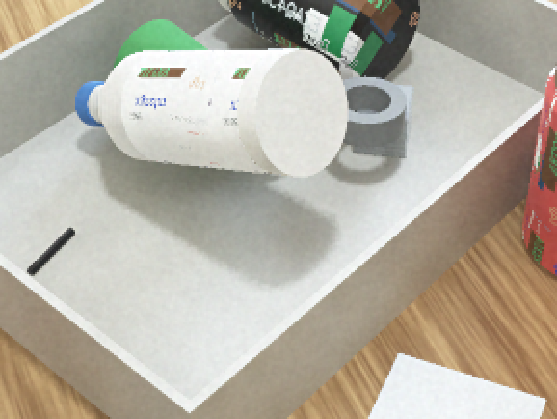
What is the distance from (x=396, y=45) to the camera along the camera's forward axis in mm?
791

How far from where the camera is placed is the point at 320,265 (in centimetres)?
69.1

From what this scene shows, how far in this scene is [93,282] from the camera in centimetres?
68.9

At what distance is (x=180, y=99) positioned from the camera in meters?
0.63

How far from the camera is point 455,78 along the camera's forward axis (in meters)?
0.82

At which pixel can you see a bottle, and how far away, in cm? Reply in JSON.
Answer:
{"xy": [222, 109], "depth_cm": 59.8}

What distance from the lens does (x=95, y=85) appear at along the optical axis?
0.74 metres

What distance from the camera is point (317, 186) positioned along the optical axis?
29.24 inches
